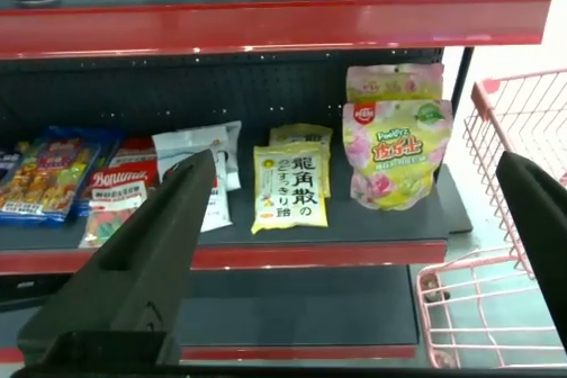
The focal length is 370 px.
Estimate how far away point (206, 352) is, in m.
0.912
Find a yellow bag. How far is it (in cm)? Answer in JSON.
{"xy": [289, 187], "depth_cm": 67.7}
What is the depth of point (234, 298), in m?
0.971
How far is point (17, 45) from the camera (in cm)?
32.8
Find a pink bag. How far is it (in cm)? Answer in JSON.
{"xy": [398, 136], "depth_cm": 58.6}
